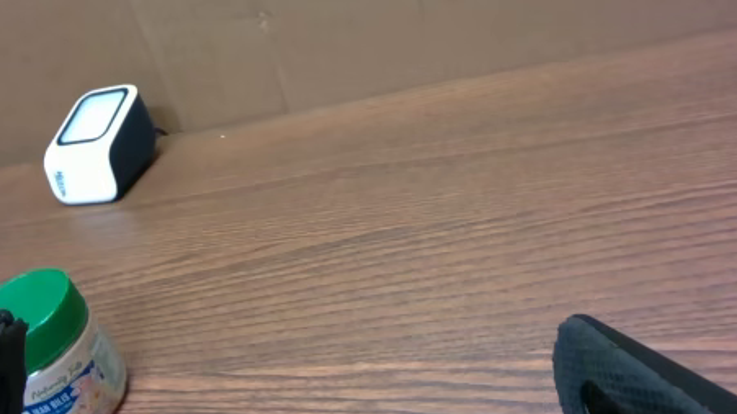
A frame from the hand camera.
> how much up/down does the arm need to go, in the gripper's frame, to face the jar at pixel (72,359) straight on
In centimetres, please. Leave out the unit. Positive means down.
15.5
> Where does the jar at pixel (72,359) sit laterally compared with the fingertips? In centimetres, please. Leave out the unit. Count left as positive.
12.7
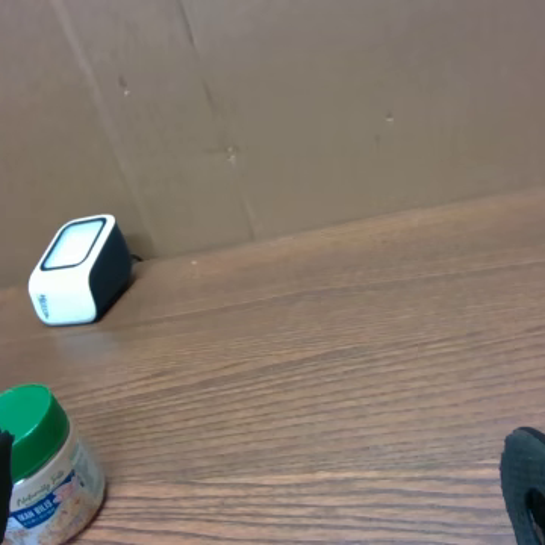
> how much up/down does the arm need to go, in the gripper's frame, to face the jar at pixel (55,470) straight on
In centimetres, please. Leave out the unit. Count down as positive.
15.6
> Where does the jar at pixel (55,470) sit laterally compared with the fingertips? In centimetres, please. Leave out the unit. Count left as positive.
12.7
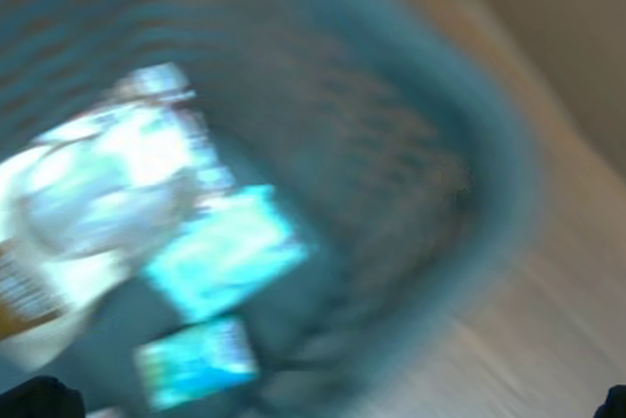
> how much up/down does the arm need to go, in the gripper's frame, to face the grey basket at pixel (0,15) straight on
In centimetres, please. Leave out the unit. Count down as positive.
-4.4
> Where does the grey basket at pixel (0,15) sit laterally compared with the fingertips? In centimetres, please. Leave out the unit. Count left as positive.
18.0
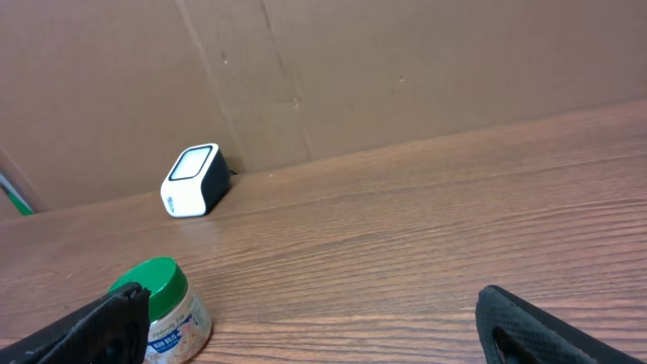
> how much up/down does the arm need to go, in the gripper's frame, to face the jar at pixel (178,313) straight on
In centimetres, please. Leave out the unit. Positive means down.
15.6
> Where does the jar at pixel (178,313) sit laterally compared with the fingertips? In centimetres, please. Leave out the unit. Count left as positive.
12.7
